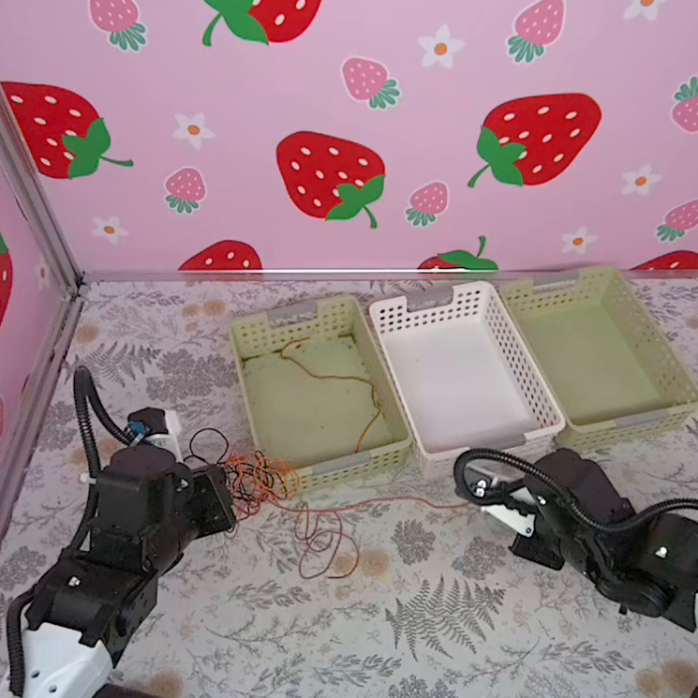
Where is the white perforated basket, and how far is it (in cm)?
(462, 382), 108.1 cm
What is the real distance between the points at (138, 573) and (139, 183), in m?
0.72
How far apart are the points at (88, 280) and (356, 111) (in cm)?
58.9
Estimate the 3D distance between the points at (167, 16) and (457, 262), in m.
0.63
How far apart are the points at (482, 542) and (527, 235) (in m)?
0.56
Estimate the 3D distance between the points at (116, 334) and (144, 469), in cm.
61.3
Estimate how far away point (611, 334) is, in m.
1.15
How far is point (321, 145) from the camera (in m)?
1.08
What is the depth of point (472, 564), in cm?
90.3
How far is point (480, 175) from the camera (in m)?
1.12
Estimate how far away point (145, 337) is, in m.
1.15
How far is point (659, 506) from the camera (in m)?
0.61
